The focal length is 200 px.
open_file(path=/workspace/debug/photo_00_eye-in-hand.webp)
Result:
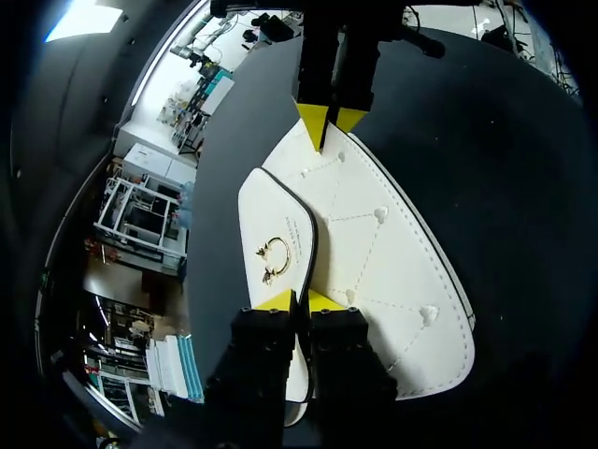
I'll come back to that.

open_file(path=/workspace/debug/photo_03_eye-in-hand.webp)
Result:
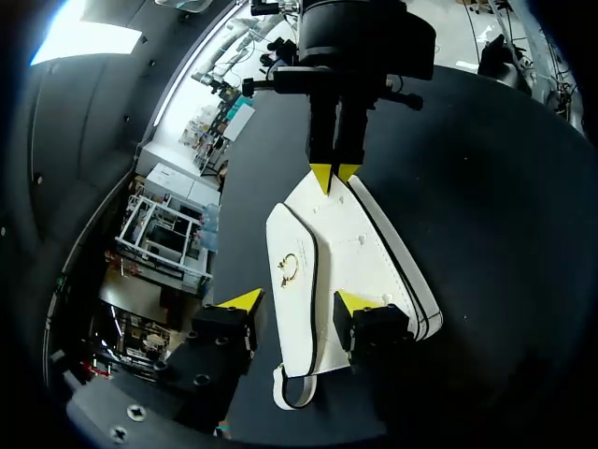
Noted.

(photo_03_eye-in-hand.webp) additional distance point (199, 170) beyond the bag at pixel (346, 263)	4.874m
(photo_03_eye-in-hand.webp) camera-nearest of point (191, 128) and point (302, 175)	point (302, 175)
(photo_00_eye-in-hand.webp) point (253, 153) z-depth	0.340m
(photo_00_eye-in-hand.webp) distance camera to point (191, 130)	4.153m
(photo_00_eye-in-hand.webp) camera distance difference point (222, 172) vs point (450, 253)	0.347m
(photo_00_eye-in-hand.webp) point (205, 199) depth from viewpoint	0.487m
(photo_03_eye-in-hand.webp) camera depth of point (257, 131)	0.836m
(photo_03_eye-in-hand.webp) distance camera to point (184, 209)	4.017m
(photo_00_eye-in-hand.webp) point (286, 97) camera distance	0.334m
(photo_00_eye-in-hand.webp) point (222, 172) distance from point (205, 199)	0.101m
